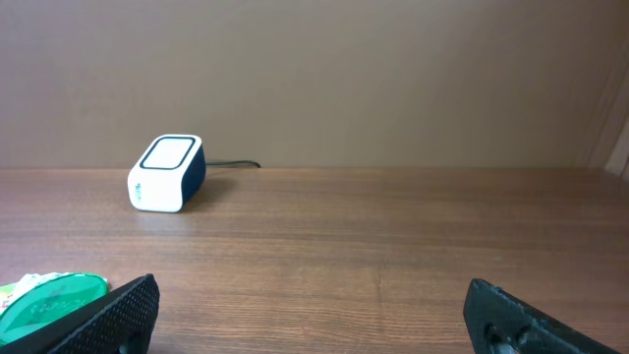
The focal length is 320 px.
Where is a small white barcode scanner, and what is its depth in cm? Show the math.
Location: (167, 175)
Edges: (130, 173), (204, 173)
Size in pixels = 204 - 130 = 74 px
Physical size ≈ 11.3 cm
Depth = focal length * physical size / size in pixels = 320 * 11.3 / 74 = 48.9 cm
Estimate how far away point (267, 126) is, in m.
0.610
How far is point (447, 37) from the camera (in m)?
0.531
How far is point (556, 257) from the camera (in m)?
0.385
